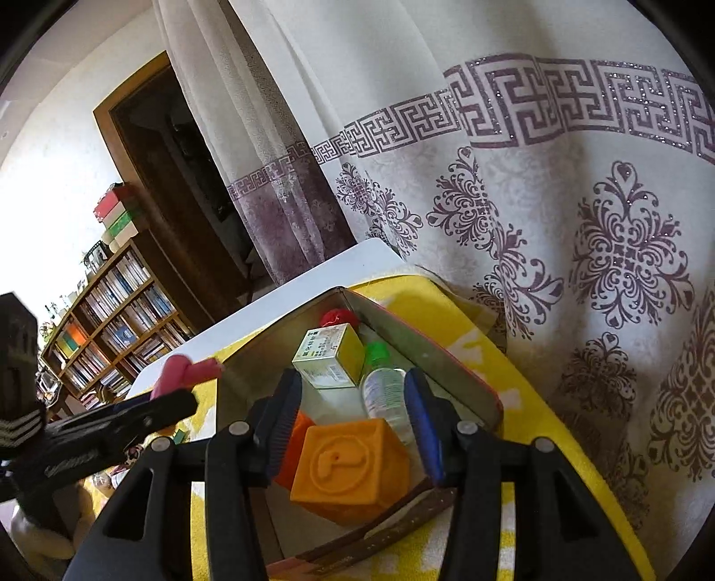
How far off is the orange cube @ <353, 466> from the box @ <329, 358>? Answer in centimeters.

11.4 centimetres

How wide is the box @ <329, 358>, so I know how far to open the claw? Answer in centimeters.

6.8 centimetres

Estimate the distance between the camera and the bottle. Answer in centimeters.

20.5 centimetres

